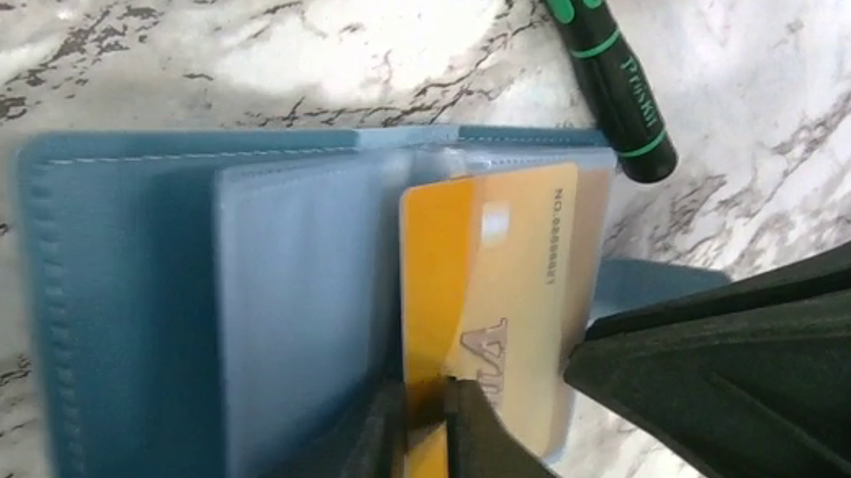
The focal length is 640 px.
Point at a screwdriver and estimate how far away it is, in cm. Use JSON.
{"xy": [611, 79], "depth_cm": 17.1}
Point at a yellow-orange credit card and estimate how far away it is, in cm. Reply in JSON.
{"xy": [499, 284], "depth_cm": 15.1}
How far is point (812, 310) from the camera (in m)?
0.14
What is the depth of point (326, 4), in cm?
12.5
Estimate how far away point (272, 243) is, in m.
0.10
